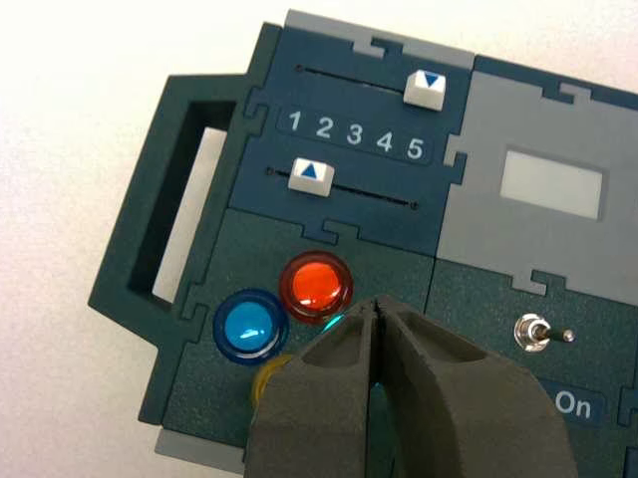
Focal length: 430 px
<question>the depth at the toggle switch at [535, 334] in centimetres? A rough figure will do.</question>
<answer>18cm</answer>
<question>So how far away from us is the red button at [316, 285] in this picture in centimetres? A rough figure will do.</question>
<answer>19cm</answer>
<question>Kindly provide the distance between the toggle switch at [535, 334] and the red button at [316, 285]. In centimetres, please. A rough figure will do.</question>
<answer>10cm</answer>
<question>distance from camera to the point at [488, 240] in centimetres? A rough figure will do.</question>
<answer>20cm</answer>
<question>From where this photo was taken, how far away is the point at [280, 449] in centimetres? A rough figure will do.</question>
<answer>7cm</answer>
